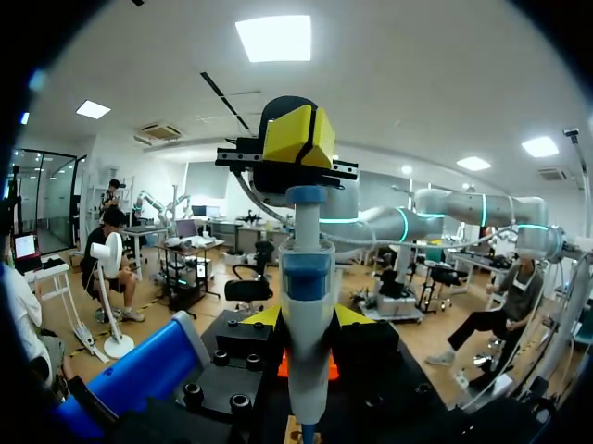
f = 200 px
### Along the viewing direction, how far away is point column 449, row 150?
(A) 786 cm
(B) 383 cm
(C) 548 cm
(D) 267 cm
(D) 267 cm

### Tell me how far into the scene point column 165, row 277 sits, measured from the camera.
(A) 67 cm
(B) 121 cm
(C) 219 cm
(C) 219 cm

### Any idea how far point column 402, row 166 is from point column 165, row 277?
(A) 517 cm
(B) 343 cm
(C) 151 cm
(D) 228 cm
(A) 517 cm

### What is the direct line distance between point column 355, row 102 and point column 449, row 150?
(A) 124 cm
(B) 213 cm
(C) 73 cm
(B) 213 cm

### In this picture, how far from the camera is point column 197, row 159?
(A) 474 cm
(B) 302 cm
(A) 474 cm

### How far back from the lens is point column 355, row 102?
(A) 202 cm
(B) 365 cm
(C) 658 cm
(A) 202 cm

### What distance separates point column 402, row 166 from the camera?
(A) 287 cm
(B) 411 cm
(B) 411 cm

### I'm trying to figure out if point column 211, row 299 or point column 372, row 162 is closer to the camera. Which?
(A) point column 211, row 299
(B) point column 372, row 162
(A) point column 211, row 299

